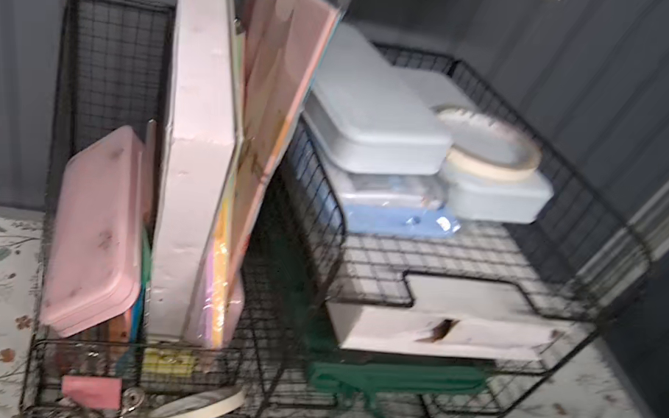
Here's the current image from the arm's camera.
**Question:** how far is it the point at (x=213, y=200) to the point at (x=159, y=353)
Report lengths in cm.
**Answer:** 17.3 centimetres

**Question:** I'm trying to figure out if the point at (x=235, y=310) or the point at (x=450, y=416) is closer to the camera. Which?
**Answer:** the point at (x=235, y=310)

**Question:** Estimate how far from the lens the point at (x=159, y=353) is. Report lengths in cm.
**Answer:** 42.0 centimetres

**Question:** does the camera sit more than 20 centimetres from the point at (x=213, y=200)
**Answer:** yes

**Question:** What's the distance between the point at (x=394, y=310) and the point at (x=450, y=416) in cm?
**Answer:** 24.5 centimetres

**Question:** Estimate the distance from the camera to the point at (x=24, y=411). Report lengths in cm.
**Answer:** 34.5 centimetres

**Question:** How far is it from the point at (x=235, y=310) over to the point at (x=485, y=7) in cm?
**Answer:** 38.0 centimetres

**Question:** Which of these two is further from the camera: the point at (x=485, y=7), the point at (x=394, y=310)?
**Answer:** the point at (x=485, y=7)

